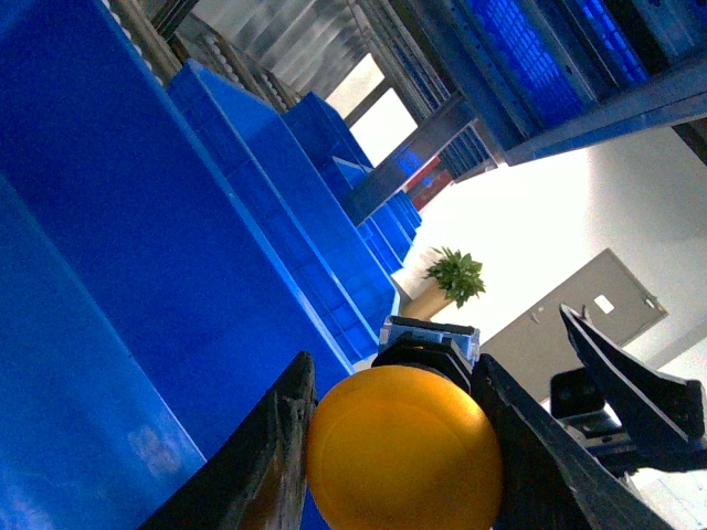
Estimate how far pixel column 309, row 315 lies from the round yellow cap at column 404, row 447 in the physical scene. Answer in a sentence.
The segment joining the round yellow cap at column 404, row 447 and pixel column 309, row 315 has a length of 31.0 cm.
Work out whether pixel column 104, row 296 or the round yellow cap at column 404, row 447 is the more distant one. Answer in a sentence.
Of the two, pixel column 104, row 296 and the round yellow cap at column 404, row 447, the farther is pixel column 104, row 296.
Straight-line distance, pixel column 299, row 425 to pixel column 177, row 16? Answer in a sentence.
The Euclidean distance from pixel column 299, row 425 to pixel column 177, row 16 measures 117.5 cm.
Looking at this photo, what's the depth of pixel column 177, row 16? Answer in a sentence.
Looking through the camera, pixel column 177, row 16 is about 99.9 cm away.
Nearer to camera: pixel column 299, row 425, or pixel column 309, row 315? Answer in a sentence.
Weighing pixel column 299, row 425 against pixel column 309, row 315 for camera distance, the nearer is pixel column 299, row 425.
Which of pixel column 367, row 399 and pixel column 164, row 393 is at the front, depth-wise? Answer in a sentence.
Weighing pixel column 367, row 399 against pixel column 164, row 393 for camera distance, the nearer is pixel column 367, row 399.
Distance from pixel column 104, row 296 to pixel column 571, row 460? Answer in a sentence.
The direct distance between pixel column 571, row 460 and pixel column 104, row 296 works out to 43.2 cm.
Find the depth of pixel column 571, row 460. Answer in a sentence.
The distance from the camera to pixel column 571, row 460 is 6.6 cm.
